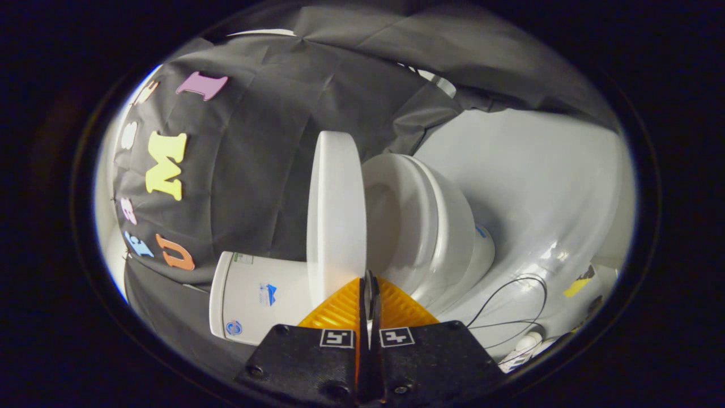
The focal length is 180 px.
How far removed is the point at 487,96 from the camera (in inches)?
18.57

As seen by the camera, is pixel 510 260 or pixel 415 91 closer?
pixel 510 260

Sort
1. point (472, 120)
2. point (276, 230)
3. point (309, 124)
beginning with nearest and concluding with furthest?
point (472, 120) → point (309, 124) → point (276, 230)

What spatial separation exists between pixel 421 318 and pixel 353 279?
6.4cm

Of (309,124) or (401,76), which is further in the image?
(309,124)

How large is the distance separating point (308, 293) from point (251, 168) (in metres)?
0.747

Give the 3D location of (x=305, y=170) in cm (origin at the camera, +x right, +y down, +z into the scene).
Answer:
(-33.8, -22.4, 94.0)

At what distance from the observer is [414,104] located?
793mm

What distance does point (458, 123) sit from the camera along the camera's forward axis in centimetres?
72.2

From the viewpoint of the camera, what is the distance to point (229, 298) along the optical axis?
309 millimetres

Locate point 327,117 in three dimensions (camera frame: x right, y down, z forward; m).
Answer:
(-0.217, -0.550, 0.850)

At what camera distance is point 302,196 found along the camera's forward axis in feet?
3.252

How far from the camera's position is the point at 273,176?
0.866m

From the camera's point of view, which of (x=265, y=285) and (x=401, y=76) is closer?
(x=265, y=285)

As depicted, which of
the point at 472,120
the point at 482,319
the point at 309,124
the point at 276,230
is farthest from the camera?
the point at 276,230

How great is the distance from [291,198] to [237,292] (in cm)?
70.4

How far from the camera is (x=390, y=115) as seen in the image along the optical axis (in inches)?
35.11

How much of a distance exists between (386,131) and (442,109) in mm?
368

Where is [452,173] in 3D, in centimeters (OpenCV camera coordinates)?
(35.2, -16.0, 69.2)

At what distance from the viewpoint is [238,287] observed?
0.363 meters

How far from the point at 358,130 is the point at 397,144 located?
254 mm

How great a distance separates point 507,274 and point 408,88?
0.987 meters

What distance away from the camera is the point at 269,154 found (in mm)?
810
